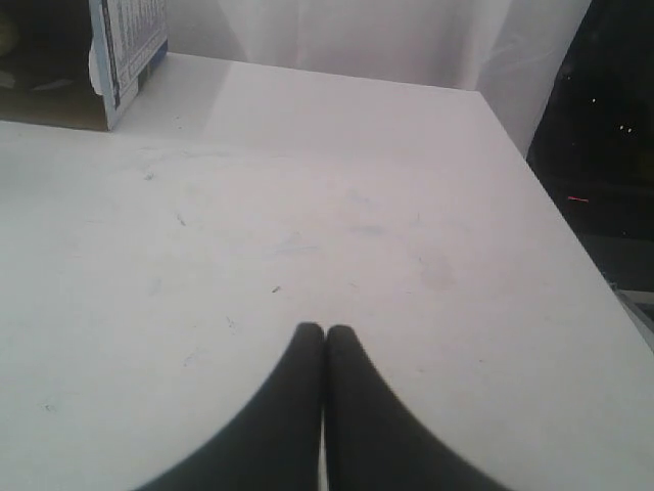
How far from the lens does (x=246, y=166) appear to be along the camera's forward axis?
49.8 cm

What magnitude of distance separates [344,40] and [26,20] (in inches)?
16.51

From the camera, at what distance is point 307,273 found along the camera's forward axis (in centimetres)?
38.4

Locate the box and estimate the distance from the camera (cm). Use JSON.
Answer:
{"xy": [124, 42], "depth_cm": 52.9}

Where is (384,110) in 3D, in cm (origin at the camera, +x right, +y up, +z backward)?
(7.7, 14.8, -65.4)

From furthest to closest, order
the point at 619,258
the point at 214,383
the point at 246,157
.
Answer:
the point at 619,258, the point at 246,157, the point at 214,383

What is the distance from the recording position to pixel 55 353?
30.0cm

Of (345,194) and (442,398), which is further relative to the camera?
(345,194)

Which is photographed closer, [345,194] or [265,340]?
[265,340]

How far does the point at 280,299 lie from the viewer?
35.9 cm

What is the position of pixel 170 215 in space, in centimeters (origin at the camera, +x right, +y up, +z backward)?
(-12.9, 0.8, -42.0)

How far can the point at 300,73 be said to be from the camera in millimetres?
723

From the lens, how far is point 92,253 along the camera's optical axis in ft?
1.22

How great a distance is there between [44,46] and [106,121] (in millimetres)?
117

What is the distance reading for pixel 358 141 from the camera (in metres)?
0.57

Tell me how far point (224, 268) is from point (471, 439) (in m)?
0.20

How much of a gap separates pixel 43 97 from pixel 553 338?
20.67 inches

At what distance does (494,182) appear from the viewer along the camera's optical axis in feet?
1.76
